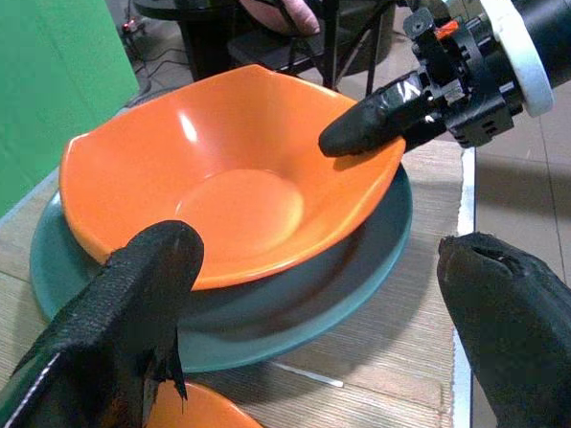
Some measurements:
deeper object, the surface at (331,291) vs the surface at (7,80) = the surface at (7,80)
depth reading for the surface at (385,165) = 19.9 centimetres
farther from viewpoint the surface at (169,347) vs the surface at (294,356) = the surface at (294,356)
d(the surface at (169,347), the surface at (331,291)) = 12.2 centimetres
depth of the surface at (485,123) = 18.4 centimetres
